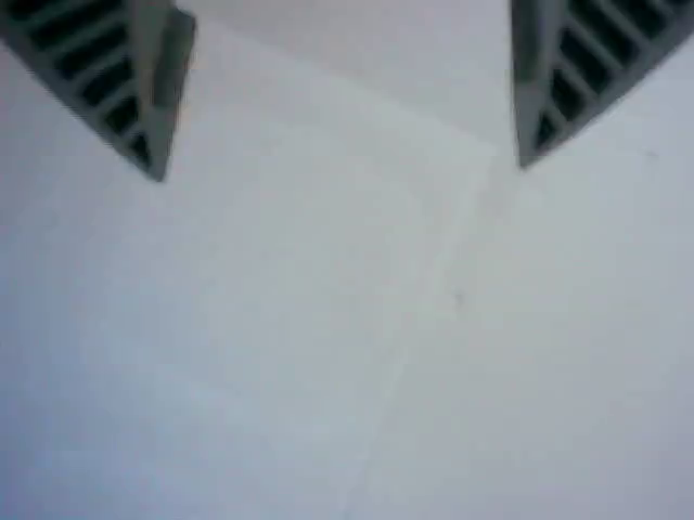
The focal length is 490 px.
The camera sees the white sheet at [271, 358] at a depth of 20.5 centimetres.
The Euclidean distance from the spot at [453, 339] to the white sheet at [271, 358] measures 7.5 centimetres.
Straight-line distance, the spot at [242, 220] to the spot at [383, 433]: 10.5 centimetres.
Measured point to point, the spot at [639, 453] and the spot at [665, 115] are 13.0 centimetres apart.
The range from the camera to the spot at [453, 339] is 19.7 centimetres.
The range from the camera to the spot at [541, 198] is 19.4 centimetres.
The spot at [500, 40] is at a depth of 19.8 centimetres.
